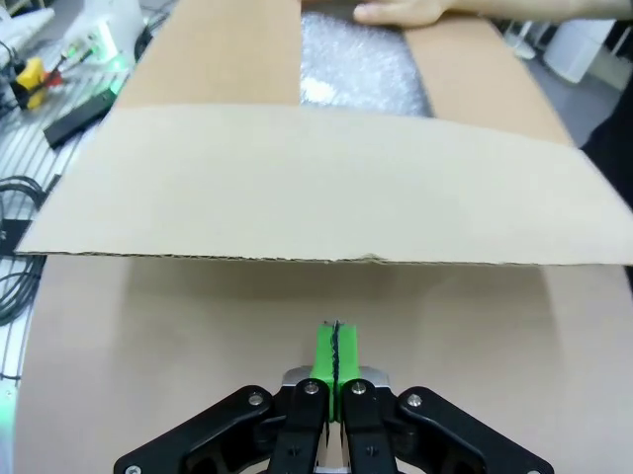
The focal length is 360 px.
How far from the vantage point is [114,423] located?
0.640 ft

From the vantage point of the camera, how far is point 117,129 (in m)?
0.17

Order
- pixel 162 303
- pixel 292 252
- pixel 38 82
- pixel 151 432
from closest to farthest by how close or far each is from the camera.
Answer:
pixel 292 252
pixel 151 432
pixel 162 303
pixel 38 82

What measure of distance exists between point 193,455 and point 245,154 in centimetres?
12.4

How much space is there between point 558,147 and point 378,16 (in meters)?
0.20

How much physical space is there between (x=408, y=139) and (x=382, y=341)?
0.14m

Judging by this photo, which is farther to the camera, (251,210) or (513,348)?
(513,348)

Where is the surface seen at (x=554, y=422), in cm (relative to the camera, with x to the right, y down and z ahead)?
(19.7, 14.6, 22.6)

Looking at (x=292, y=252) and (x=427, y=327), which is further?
(x=427, y=327)

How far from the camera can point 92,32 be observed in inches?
20.32

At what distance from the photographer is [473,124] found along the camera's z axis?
0.22 metres

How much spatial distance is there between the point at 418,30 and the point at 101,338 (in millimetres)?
384

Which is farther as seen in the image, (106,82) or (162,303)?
(106,82)

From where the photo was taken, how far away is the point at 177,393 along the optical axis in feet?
0.70

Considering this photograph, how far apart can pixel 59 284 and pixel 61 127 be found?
1.356 ft

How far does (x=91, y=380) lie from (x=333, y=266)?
0.20 meters

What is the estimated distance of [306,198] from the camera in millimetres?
138

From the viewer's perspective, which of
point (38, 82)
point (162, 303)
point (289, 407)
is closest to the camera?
point (289, 407)

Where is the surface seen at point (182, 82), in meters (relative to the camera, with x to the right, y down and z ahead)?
(-0.089, -0.108, 0.205)

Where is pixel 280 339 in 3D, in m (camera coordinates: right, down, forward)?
(-0.026, 0.064, 0.241)

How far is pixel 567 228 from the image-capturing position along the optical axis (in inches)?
5.78

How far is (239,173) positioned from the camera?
146 millimetres

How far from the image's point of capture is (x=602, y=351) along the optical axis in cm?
26.0
